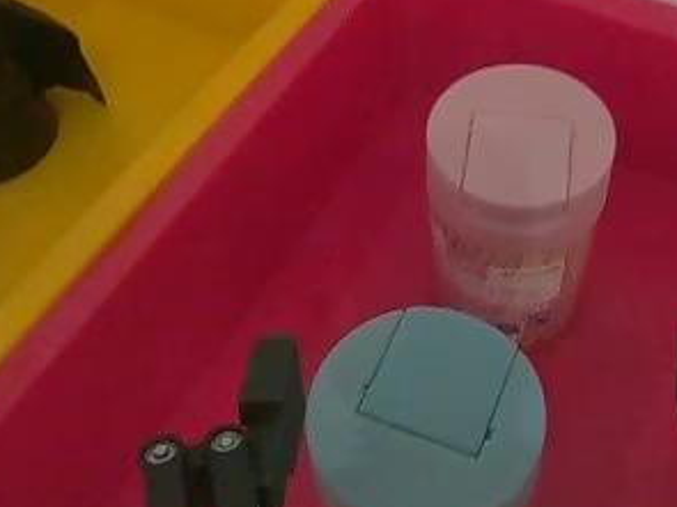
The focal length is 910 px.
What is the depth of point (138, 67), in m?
0.363
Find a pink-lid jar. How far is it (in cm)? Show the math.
Location: (519, 134)
Edges: (430, 206), (602, 206)
Size in pixels = 602 - 430 = 172 px
True size ≈ 4.5 cm
Distance = focal length · true size / size in pixels = 910 · 4.5 / 172 = 23.8 cm
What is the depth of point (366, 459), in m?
0.178
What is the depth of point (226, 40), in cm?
36.9
